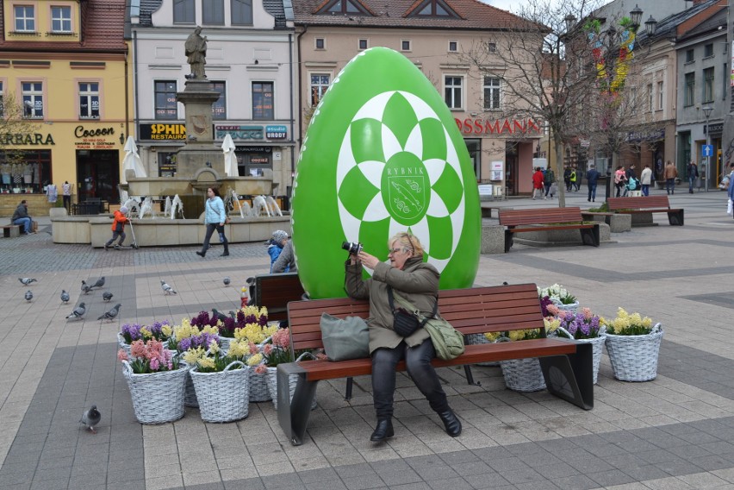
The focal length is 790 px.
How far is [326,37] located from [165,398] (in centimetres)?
3861

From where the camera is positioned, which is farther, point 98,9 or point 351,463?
point 98,9

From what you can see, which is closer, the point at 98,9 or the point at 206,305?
the point at 206,305

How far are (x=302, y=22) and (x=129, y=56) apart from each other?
9104mm

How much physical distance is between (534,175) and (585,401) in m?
38.7

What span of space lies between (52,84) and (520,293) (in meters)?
39.0

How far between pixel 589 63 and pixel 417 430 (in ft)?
55.9

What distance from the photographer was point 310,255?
6.72 meters

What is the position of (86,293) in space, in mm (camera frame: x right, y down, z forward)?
(-4571, 793, 12953)

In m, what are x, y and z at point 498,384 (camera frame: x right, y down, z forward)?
(1.14, 1.21, 6.89)

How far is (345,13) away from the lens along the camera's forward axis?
43594mm

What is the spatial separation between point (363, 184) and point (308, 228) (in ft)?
2.00

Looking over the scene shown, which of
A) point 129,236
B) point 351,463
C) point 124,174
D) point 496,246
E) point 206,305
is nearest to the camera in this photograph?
point 351,463

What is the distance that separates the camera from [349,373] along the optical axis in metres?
5.50

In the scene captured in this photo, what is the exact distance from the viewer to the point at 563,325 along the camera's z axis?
6863 mm

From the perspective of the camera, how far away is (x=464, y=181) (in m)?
6.94

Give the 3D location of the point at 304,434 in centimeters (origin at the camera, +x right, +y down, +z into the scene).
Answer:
(-44, 132, 554)

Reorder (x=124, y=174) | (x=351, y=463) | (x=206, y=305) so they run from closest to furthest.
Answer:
(x=351, y=463) < (x=206, y=305) < (x=124, y=174)

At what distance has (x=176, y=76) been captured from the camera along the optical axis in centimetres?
4059

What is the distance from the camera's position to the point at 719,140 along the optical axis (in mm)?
43844

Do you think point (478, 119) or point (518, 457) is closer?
point (518, 457)

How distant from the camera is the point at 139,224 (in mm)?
20688

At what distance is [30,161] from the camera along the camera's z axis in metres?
40.4
